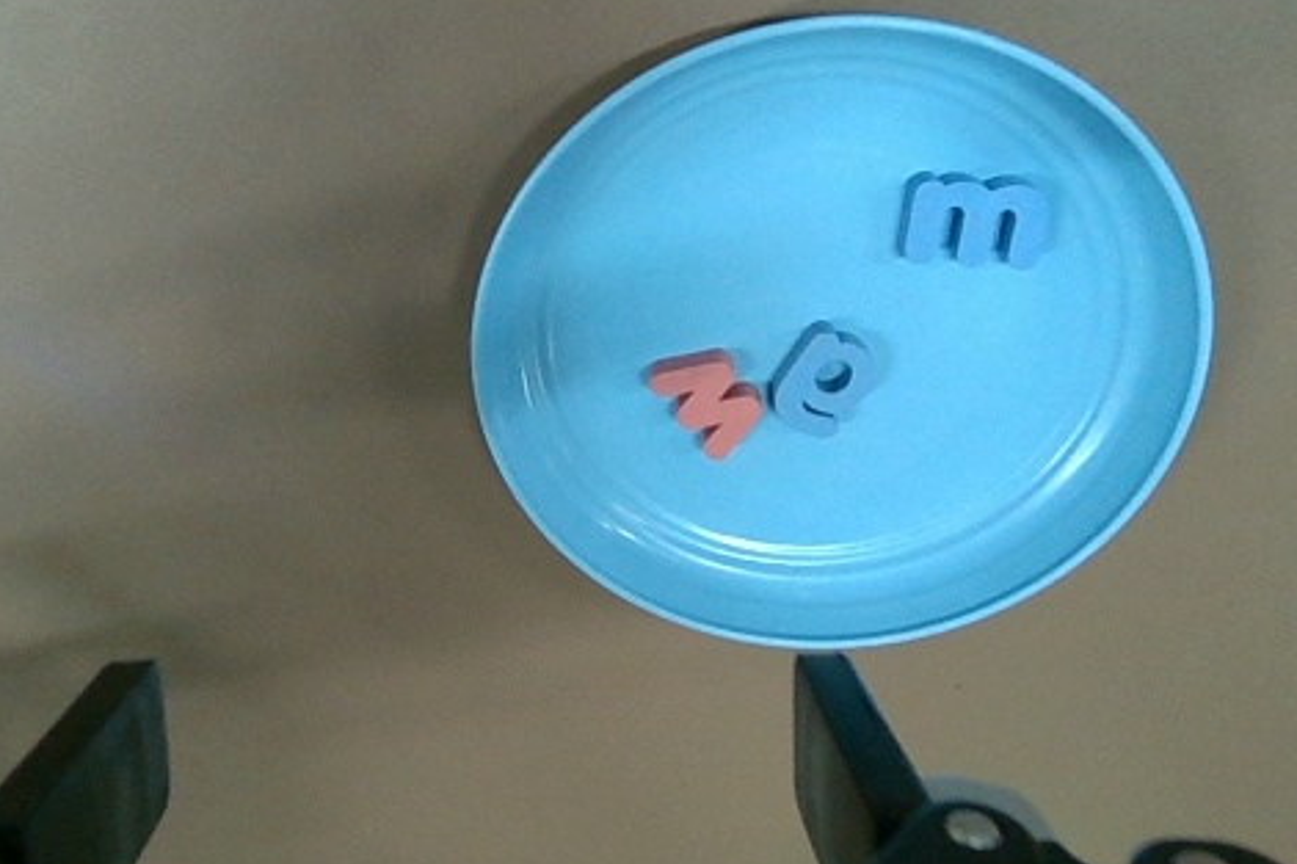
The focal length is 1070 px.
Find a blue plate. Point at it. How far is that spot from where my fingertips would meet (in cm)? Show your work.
Where the fingertips would meet: at (481, 672), depth: about 16.4 cm
Blue plate: at (892, 224), depth: about 29.5 cm
Ahead = object depth - fingertip depth = 29.5 - 16.4 = 13.1 cm
Right of the fingertips: about 10.5 cm
Down from the fingertips: about -7.6 cm
Distance = sqrt(ahead^2 + right^2 + down^2) = sqrt(13.1^2 + 10.5^2 + (-7.6)^2) = 18.4 cm
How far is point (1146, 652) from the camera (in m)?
0.354
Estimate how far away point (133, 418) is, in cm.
35.6
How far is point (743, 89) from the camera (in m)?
0.280
